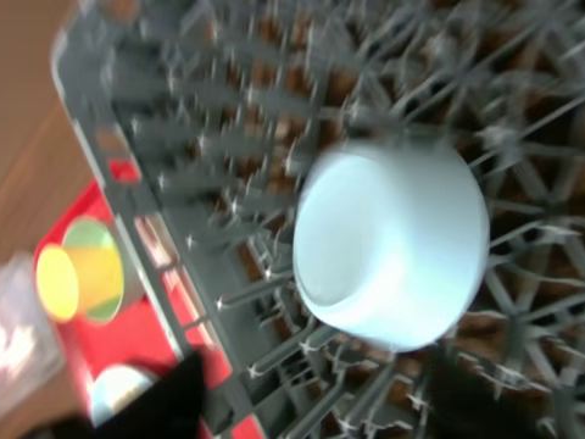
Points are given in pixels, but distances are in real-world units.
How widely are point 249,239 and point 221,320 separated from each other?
0.075 metres

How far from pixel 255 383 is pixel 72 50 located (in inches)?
13.03

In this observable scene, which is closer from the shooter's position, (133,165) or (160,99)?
(133,165)

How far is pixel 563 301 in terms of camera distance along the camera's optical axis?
238 mm

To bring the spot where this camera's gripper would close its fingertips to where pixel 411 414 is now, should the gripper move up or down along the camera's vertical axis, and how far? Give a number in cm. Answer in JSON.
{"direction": "down", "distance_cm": 12.0}

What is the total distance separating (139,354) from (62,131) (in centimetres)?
31.3

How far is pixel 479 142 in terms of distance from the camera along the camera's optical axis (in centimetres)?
25.3

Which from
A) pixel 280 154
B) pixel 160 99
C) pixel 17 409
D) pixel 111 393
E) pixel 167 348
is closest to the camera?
pixel 280 154

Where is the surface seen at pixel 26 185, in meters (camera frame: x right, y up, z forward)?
(-0.400, 0.051, 0.617)

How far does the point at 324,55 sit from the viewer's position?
0.311 m

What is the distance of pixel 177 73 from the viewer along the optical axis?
0.395 m

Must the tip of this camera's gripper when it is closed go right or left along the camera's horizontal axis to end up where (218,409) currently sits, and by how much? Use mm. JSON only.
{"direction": "left", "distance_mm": 62}

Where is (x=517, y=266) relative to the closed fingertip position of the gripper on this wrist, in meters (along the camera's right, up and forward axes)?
(0.142, 0.004, 0.155)

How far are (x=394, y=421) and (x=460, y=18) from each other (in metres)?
0.301

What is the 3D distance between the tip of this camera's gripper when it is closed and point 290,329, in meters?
0.263

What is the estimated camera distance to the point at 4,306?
68.4 cm

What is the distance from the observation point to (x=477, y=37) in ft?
0.805

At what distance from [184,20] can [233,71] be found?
7.5 cm

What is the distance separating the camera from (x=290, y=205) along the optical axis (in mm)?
334

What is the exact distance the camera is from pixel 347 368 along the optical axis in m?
0.327

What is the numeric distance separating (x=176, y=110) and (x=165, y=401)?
376 millimetres

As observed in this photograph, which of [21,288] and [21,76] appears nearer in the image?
[21,76]

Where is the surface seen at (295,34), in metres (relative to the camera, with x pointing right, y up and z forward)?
(0.003, 0.150, 0.321)

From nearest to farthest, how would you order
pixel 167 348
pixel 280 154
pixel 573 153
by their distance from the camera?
pixel 573 153 < pixel 280 154 < pixel 167 348

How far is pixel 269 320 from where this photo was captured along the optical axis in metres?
0.361

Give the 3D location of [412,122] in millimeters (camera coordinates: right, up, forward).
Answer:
(86, 69, 278)

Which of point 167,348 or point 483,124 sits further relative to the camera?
point 167,348
